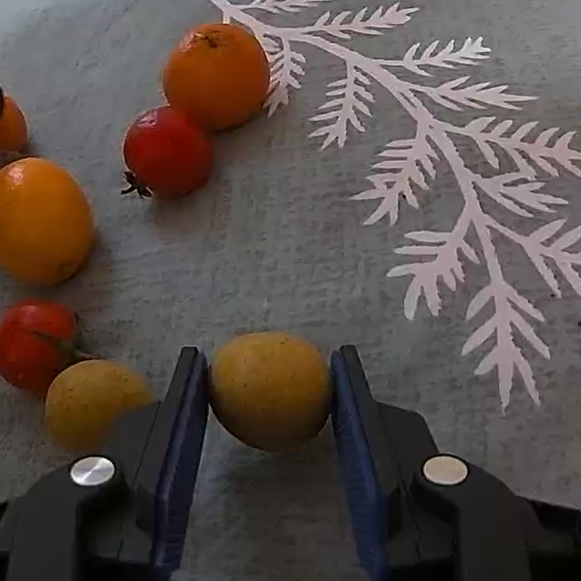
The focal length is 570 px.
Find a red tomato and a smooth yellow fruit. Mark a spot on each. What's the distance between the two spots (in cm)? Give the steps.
Red tomato: at (168, 154), depth ≈ 17.7 cm
Smooth yellow fruit: at (271, 382), depth ≈ 11.0 cm
Gap in the image plane ≈ 6.2 cm
Depth gap = 17.7 - 11.0 = 6.7 cm
Straight-line distance = √(gap in the image plane² + depth gap²) = √(6.2² + 6.7²) = 9.1 cm
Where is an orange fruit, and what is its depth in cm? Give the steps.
Location: (214, 78)
Edges: (177, 46), (263, 103)
Size in pixels = √((263 - 177)² + (103 - 46)²) = 103 px
Physical size ≈ 3.7 cm
Distance from the camera = focal length · physical size / size in pixels = 570 · 3.7 / 103 = 20.5 cm
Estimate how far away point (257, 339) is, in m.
0.118
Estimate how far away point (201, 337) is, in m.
0.150
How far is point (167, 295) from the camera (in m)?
0.162
